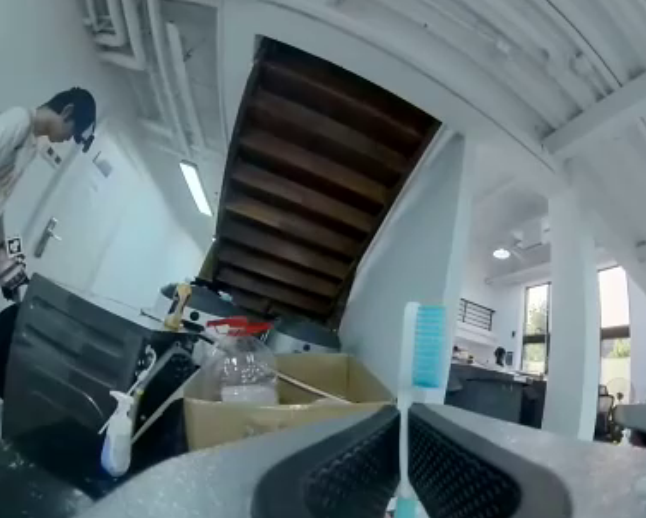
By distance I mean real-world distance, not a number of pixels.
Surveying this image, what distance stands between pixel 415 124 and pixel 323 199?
0.910 metres

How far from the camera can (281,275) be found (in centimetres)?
259.1

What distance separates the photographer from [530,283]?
568.7 centimetres

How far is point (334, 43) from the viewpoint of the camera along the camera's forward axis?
48.48 inches

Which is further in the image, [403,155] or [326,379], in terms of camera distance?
[403,155]

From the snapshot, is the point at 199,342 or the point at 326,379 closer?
the point at 326,379

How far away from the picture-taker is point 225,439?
1.941ft

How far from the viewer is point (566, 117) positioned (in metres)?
1.103

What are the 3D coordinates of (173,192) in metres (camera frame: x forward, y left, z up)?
(3.531, 2.058, 0.890)

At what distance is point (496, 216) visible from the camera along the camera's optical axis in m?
5.309

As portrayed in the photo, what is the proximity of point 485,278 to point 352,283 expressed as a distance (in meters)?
4.795

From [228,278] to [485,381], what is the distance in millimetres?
2438

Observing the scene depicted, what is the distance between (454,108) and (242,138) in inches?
57.27

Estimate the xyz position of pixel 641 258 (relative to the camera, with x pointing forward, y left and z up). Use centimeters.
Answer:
(140.5, -331.9, 9.1)

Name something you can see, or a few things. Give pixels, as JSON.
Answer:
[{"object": "toothbrush", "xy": [410, 355]}]

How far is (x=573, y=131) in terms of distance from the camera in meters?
1.052

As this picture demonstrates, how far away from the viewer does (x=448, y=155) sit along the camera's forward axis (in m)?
1.573

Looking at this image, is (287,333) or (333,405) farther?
(287,333)
